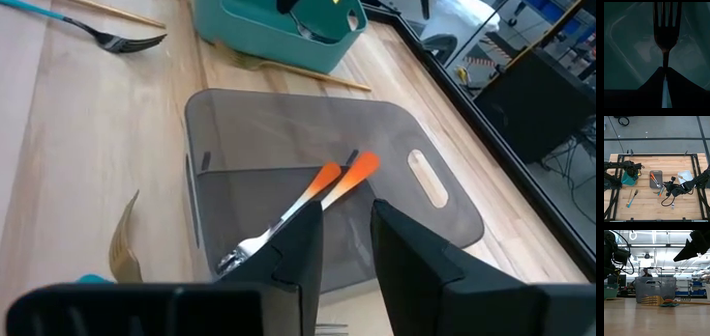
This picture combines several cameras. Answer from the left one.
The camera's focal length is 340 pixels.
side shift to align with the grey tray near (x=299, y=137): Left 1.1 inches
the grey tray near (x=299, y=137) depth: 12.5 inches
